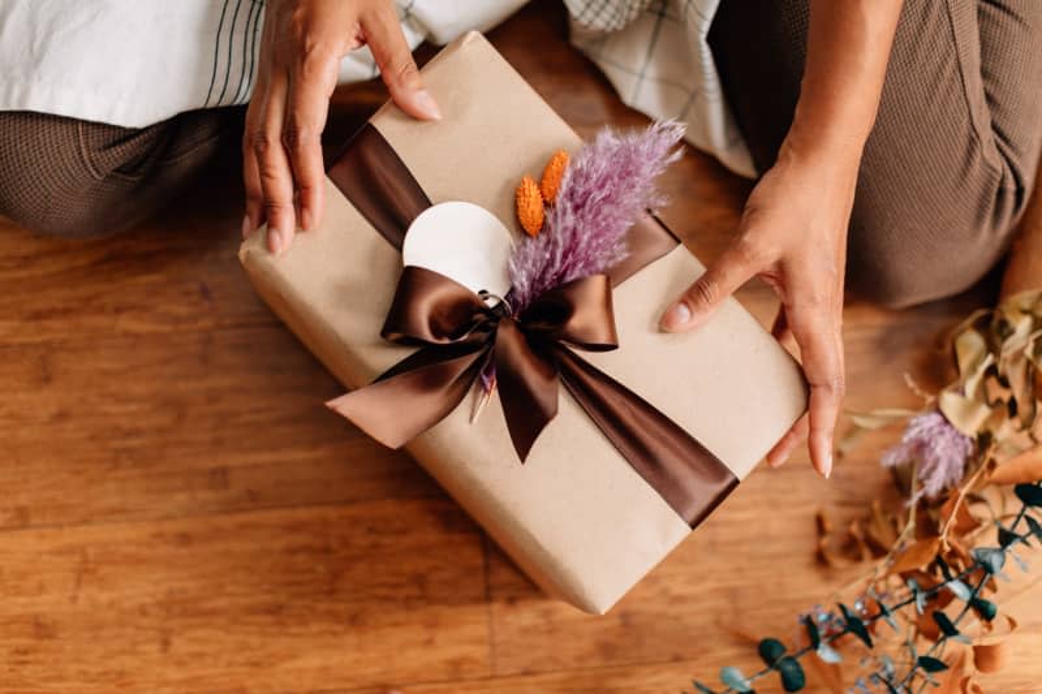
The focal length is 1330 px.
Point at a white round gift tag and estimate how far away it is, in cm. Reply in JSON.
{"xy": [461, 245], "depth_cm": 69.9}
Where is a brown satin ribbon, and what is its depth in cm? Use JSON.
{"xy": [513, 347], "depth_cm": 67.6}
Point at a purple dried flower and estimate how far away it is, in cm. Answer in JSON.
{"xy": [594, 210], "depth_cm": 68.2}
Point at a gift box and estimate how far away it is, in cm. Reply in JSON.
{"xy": [603, 397], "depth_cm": 69.4}
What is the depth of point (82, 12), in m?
0.766
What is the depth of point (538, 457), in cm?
69.6
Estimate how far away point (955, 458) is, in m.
0.854
